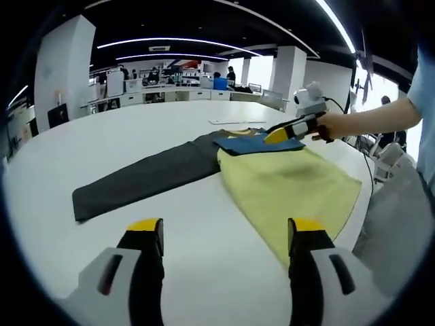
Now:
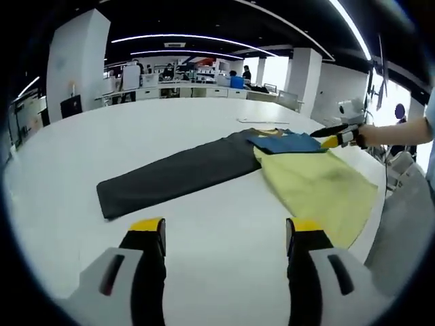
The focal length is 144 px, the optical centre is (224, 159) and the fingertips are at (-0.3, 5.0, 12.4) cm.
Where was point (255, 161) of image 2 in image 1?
[215, 164]
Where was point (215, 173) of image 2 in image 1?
[175, 176]
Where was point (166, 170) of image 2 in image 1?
[132, 175]
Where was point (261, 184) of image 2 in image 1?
[221, 186]
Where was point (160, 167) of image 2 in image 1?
[127, 173]
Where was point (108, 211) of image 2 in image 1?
[80, 215]
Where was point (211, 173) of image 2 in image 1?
[171, 176]
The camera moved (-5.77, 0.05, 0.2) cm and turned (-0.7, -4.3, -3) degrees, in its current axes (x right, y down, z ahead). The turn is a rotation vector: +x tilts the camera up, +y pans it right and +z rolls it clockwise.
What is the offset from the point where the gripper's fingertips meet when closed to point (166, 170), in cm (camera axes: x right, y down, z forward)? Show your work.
Match in image 1: (132, 175)
Lens distortion: too large to triangulate
Estimated depth ~ 24.3 cm
Right of the camera ~ -10.3 cm
Down from the camera ~ 2.0 cm
From the fingertips = (right, down, depth) - fingertips = (-10.3, 2.0, 24.3) - (-0.3, 5.0, 12.4) = (-10.0, -3.0, 11.9) cm
If I closed now, would that point be between the fingertips? no
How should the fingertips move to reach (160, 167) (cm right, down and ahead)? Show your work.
Match in image 1: (127, 173)
Lens distortion: too large to triangulate
Estimated depth ~ 25.0 cm
Right of the camera ~ -11.8 cm
Down from the camera ~ 1.4 cm
From the fingertips = (right, down, depth) - fingertips = (-11.8, 1.4, 25.0) - (-0.3, 5.0, 12.4) = (-11.5, -3.6, 12.6) cm
If I closed now, would that point be between the fingertips? no
